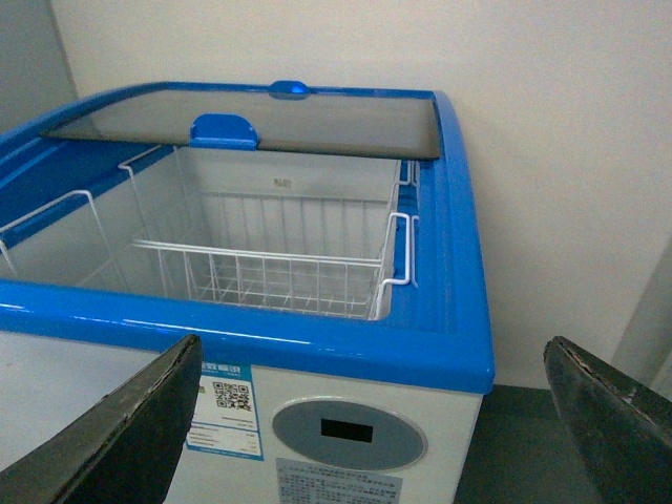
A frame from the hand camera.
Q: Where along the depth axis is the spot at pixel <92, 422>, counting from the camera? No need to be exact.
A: About 0.07 m.
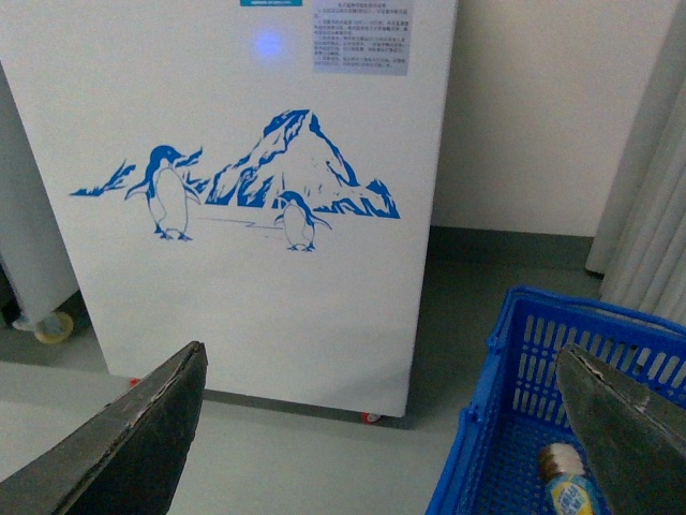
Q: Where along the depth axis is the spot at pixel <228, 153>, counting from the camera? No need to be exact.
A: About 0.52 m.
